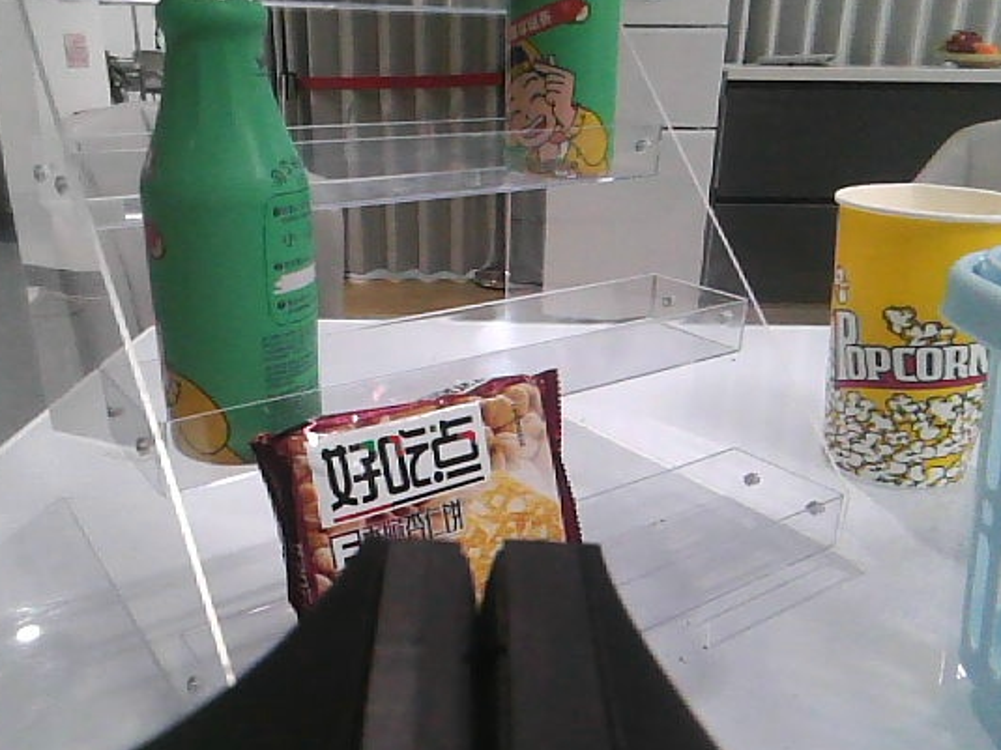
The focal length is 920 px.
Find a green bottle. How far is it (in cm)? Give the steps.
Pixel: (225, 187)
Edge pixels: (147, 232), (309, 216)
Span in the image = √((309 - 147)² + (232 - 216)²) = 163 px
True span ≈ 6.2 cm
Distance from the camera = focal length × true span / span in the image = 920 × 6.2 / 163 = 35.0 cm
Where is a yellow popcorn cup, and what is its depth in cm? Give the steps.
Pixel: (906, 373)
Edge pixels: (932, 485), (945, 188)
Span in the image = √((945 - 932)² + (485 - 188)²) = 297 px
True span ≈ 19.1 cm
Distance from the camera = focal length × true span / span in the image = 920 × 19.1 / 297 = 59.2 cm
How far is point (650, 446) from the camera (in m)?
0.653
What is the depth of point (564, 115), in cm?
52.5
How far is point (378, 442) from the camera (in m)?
0.362
